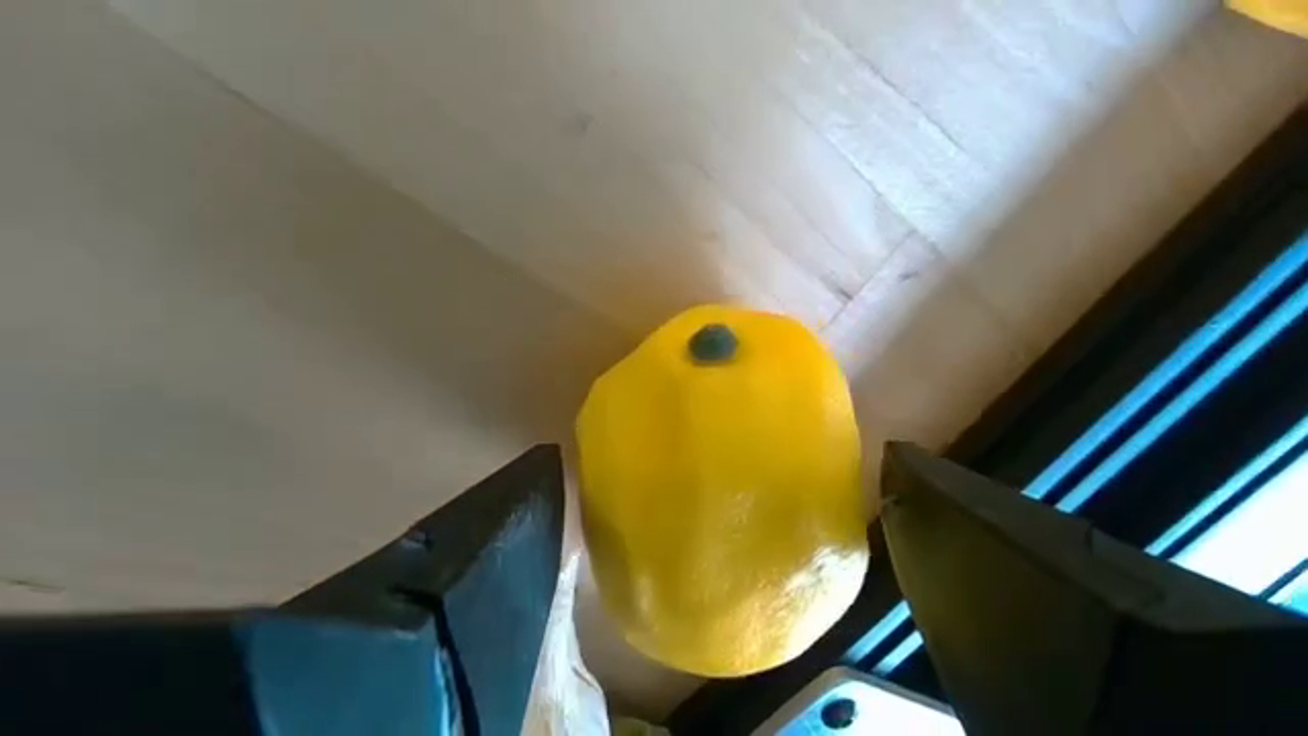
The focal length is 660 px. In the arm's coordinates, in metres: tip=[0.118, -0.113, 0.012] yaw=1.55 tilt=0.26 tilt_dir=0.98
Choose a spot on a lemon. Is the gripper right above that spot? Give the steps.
Lemon: pixel (724, 508)
Going straight down, the gripper lands at: (717, 479)
Error right in the image ≈ -0.003 m
Error up in the image ≈ 0.006 m, ignoring height (the point only appears below the landing spot because of the viewpoint)
Image right, in the arm's axes = (cos(yaw), sin(yaw)) = (cos(1.55), sin(1.55)) = (0.021, 1.000)
Image up, in the arm's axes = (-sin(yaw), cos(yaw)) = (-1.000, 0.021)
Move = error right · image right + error up · image up = -0.003 · (0.021, 1.000) + 0.006 · (-1.000, 0.021) = (-0.006, -0.003) m
Target = tip + move = (0.118, -0.113) + (-0.006, -0.003) = (0.112, -0.116) m
Distance to move = √((-0.006)² + (-0.003)²) = 0.007 m
Lined up (within 0.02 m)? 0.007 < 0.02, so yes
